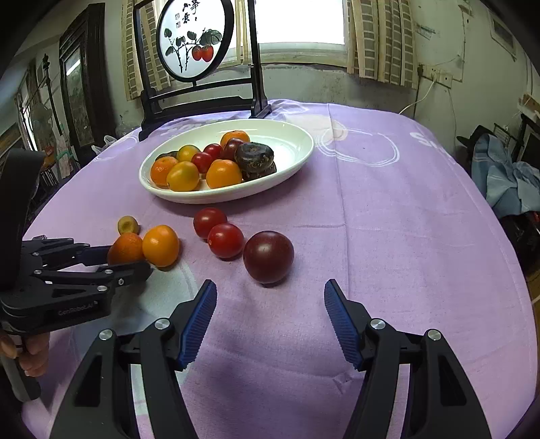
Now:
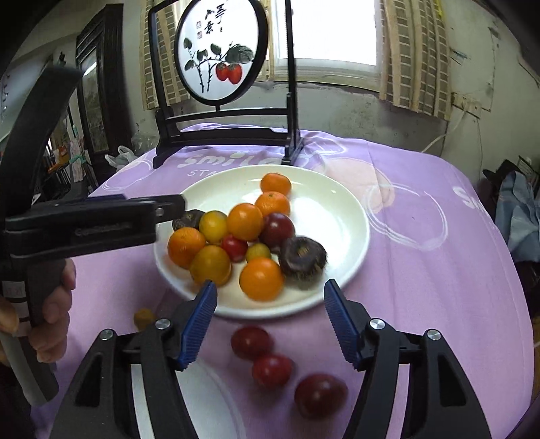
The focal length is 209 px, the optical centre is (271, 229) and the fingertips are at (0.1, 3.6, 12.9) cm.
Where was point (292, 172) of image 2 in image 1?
[254, 122]
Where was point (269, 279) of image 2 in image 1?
[228, 171]
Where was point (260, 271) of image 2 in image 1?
[221, 167]
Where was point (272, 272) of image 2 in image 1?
[231, 168]
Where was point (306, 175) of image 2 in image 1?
[266, 122]
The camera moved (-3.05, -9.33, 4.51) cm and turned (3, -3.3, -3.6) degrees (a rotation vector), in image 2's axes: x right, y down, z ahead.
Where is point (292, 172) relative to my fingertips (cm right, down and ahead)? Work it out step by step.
Same point in image 1: (254, 122)
Lens distortion: too large to triangulate
Estimated depth ≈ 32.3 cm
Right of the camera ≈ 3.4 cm
Down from the camera ≈ -9.2 cm
From the fingertips = (right, down, depth) - fingertips = (3.4, -9.2, 32.3) - (0.1, 3.6, 12.9) = (3.3, -12.8, 19.4) cm
If I closed now, would that point be between the fingertips? no
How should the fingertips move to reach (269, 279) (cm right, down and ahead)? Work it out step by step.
Same point in image 1: (228, 171)
Lens distortion: small
Corrected for the turn = (228, 171) rotated by (-3, 3.3, 3.6) degrees = (244, 181)
Parallax in y = 181 - 279 = -98 px
Pixels from centre = 181 - 229 = -48 px
Depth = (focal length × move down - pixels from centre × move ahead) / parallax = (209 × (-9.33) - (-48) × 4.51) / (-98) = (-1949.97 - (-216.48)) / (-98) = -1733.49 / (-98) = 17.7 cm
Right of the camera = (x - centre x) × depth / focal length = (269 - 271) × 17.7 / 209 = -0.2 cm
Down from the camera = (y - centre y) × depth / focal length = (279 - 229) × 17.7 / 209 = 4.2 cm
From the fingertips = (right, down, depth) - fingertips = (-0.2, 4.2, 17.7) - (0.1, 3.6, 12.9) = (-0.3, 0.6, 4.8) cm
If I closed now, would that point be between the fingertips? no
